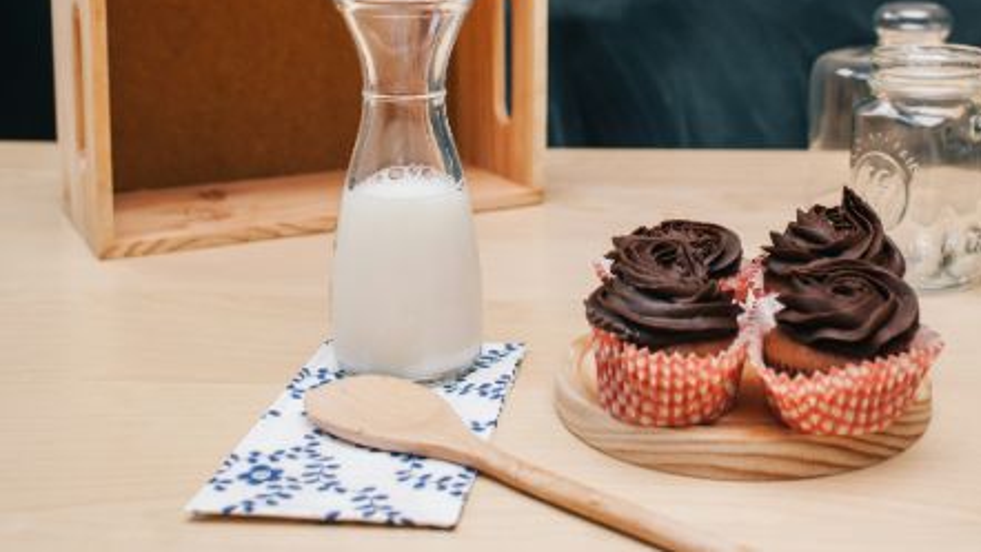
[request] Please give distance of the blue patterned napkin at (351,471) from the wooden crate at (274,65). (Unit: inches) Round it.
[reply] 25
